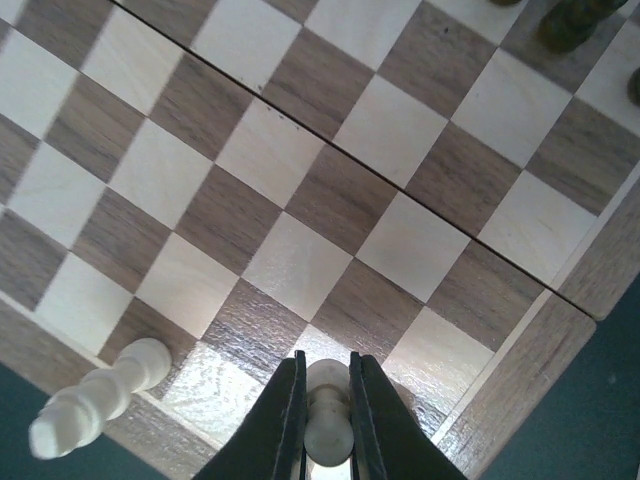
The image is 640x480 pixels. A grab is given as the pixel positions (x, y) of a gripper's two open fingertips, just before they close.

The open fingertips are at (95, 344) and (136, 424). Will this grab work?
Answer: Yes

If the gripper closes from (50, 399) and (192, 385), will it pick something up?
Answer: Yes

